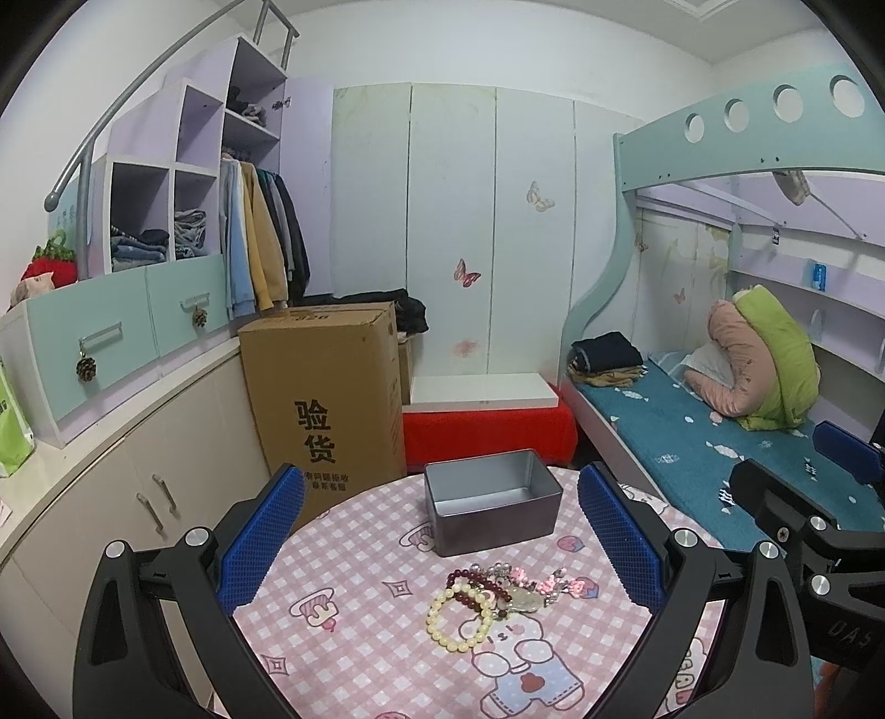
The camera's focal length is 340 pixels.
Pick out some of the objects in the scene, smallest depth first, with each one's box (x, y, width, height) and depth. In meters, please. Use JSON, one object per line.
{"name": "gray metal box", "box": [424, 450, 139, 107], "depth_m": 0.423}
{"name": "brown cardboard box", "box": [239, 304, 167, 225], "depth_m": 0.931}
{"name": "white rectangular board", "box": [331, 83, 81, 213], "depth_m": 1.343}
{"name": "brown cardboard box", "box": [398, 338, 15, 68], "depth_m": 1.349}
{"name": "white rectangular board", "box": [407, 85, 89, 291], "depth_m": 1.387}
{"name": "folded dark clothes", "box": [572, 331, 71, 43], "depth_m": 1.448}
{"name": "white rectangular board", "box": [488, 89, 87, 293], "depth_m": 1.513}
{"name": "white rectangular board", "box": [403, 373, 156, 40], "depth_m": 1.515}

